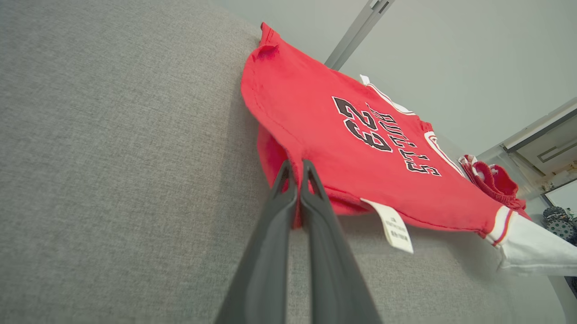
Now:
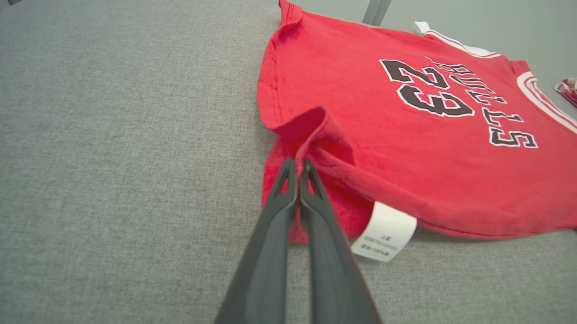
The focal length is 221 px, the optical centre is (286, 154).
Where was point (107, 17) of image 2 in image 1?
out of view
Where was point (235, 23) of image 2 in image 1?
[213, 37]
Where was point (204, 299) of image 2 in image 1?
out of view
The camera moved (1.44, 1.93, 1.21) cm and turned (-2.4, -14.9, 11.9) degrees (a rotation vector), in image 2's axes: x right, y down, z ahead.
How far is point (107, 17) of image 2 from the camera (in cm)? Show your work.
Same point in image 1: out of view, so can't triangulate
Estimated depth ≈ 22.5 cm
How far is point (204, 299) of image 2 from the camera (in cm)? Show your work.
Same point in image 1: out of view, so can't triangulate
Estimated depth ≈ 10.6 cm
